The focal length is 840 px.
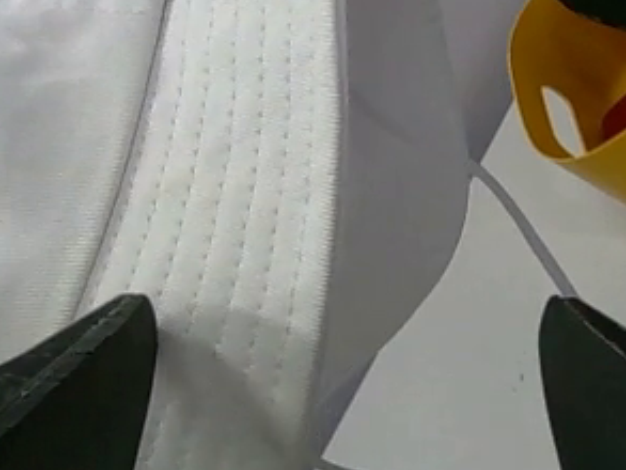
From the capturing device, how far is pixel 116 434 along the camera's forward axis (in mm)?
130

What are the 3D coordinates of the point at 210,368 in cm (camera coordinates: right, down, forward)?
(-1.8, 2.3, 15.0)

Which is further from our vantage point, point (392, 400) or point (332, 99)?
point (392, 400)

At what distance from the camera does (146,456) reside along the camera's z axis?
155 millimetres

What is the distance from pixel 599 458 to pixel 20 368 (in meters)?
0.076

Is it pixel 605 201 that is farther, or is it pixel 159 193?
pixel 605 201

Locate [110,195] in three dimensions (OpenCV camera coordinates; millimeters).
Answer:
(-40, -8, 168)

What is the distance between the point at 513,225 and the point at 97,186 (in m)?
0.594

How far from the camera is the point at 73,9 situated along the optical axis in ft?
0.607

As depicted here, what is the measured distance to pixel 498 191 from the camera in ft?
2.437

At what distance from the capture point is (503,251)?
71.5 centimetres

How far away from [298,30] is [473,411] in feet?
1.779

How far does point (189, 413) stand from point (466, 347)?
56.8 cm

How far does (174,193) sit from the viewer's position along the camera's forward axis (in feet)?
0.531

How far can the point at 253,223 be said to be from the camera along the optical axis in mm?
151

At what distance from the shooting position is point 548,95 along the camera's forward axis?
2.260ft

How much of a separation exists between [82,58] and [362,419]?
24.64 inches

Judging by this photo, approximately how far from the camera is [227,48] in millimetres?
166

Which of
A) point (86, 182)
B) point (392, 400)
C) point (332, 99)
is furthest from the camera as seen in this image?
point (392, 400)

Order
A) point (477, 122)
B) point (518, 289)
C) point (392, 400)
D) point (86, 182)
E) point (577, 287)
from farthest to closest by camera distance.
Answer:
1. point (477, 122)
2. point (392, 400)
3. point (518, 289)
4. point (577, 287)
5. point (86, 182)

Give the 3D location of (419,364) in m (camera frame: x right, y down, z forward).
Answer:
(0.094, 0.112, 0.736)

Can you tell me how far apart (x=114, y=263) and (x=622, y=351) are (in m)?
0.096

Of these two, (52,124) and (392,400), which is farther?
(392,400)
